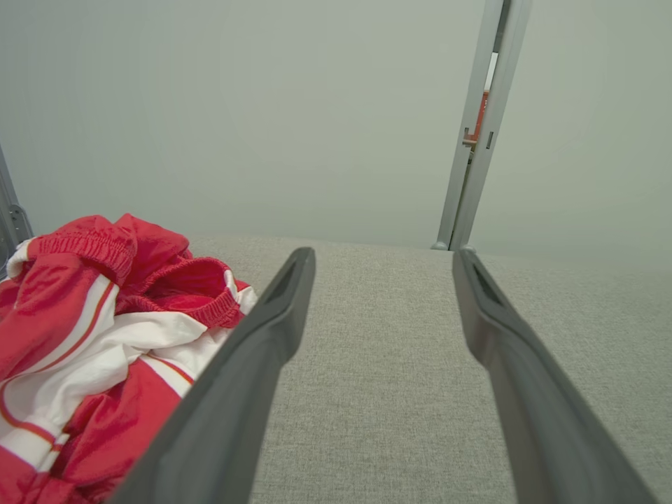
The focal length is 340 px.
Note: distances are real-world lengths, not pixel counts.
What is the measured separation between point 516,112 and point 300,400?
667 millimetres

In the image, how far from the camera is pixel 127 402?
0.203 metres

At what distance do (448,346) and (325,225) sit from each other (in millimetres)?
525

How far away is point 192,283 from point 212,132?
1.666ft

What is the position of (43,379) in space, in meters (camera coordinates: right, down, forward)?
(-0.162, 0.070, 0.201)

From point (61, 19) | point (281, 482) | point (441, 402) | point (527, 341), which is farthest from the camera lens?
point (61, 19)

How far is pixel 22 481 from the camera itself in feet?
0.528

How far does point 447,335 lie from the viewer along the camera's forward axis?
31.0cm

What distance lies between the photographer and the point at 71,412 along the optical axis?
19.1 centimetres

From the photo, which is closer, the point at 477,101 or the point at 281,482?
the point at 281,482

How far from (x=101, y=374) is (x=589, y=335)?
40.1 centimetres

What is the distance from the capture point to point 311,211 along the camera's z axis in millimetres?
774

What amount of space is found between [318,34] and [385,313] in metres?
0.538

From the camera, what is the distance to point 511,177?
69.8 centimetres

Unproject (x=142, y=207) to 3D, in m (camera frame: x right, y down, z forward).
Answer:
(-0.431, -0.100, 0.803)

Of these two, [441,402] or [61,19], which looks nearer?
[441,402]

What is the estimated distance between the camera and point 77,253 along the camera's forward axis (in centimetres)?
22.8

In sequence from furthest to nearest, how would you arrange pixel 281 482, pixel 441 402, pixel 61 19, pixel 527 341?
pixel 61 19, pixel 441 402, pixel 281 482, pixel 527 341

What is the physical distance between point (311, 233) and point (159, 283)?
51.8cm

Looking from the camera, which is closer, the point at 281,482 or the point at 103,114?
the point at 281,482

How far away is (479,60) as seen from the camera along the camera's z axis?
1.981 feet

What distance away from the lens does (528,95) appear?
61.9cm

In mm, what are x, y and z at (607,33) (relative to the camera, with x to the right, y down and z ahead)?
(500, -405, 554)
